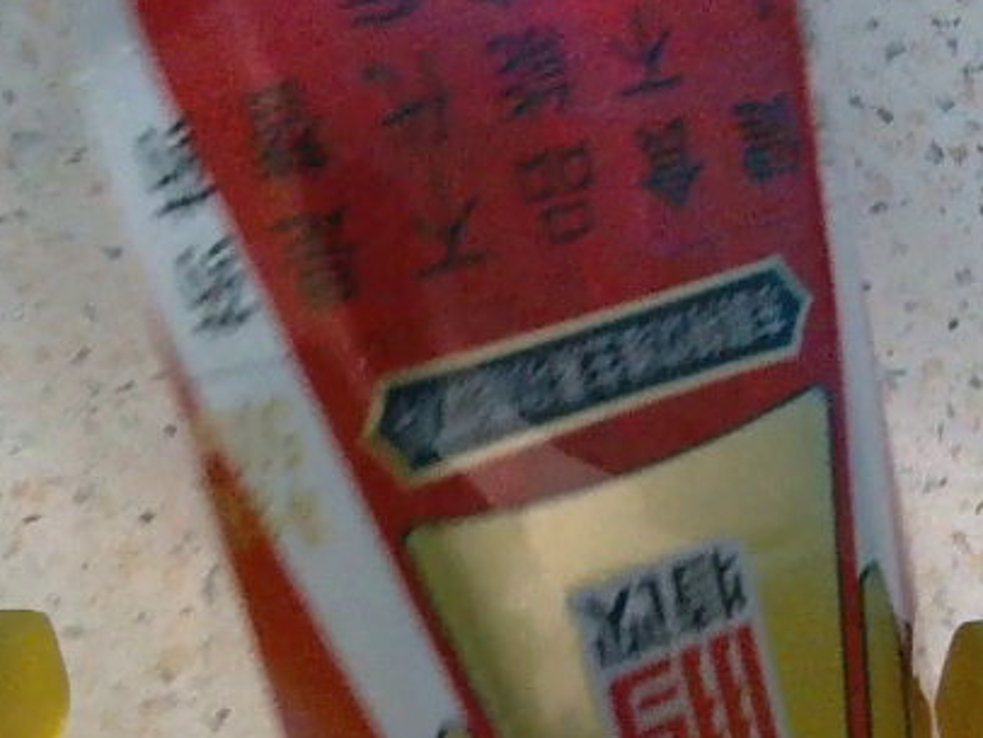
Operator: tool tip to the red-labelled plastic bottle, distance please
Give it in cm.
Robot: 4 cm.
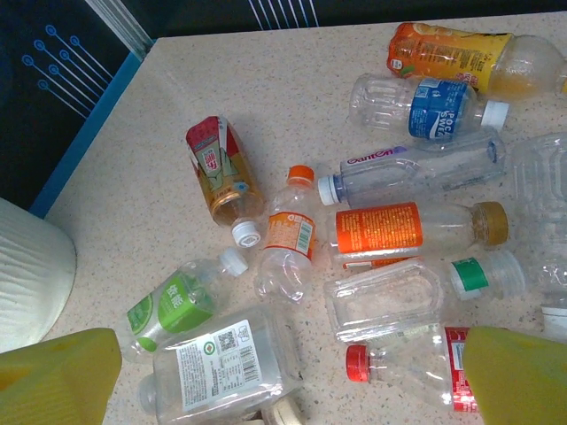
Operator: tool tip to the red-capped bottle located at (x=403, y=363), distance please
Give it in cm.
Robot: 25 cm.
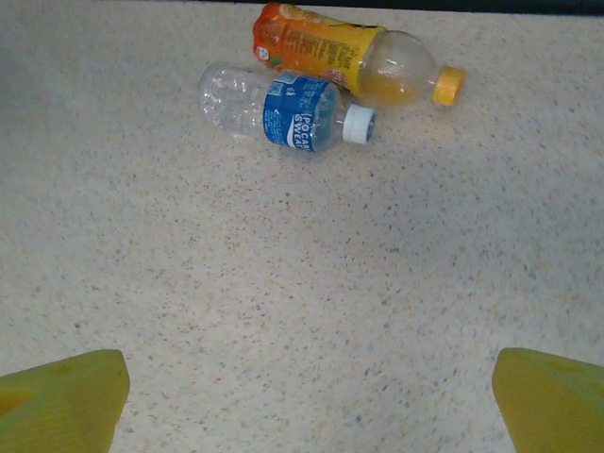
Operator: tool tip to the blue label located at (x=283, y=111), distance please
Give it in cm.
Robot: 25 cm.
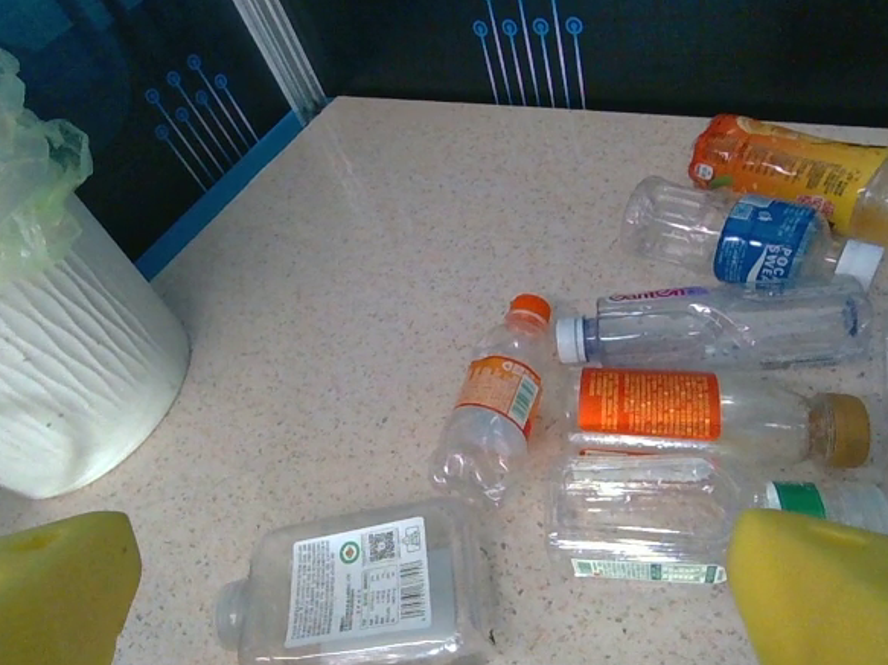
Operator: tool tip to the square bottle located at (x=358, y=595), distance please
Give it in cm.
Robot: 26 cm.
